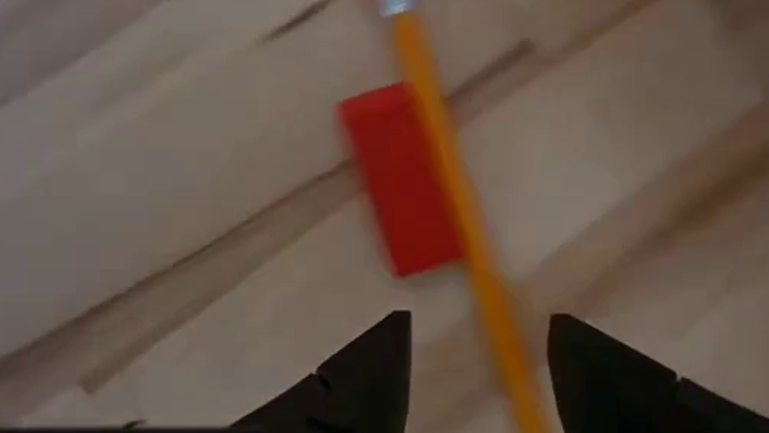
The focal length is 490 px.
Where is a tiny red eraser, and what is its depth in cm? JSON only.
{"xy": [398, 178], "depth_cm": 13.2}
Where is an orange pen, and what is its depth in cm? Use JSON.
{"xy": [463, 236], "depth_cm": 13.4}
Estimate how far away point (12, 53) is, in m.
0.121
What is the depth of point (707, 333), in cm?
15.0
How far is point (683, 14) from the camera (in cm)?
14.2
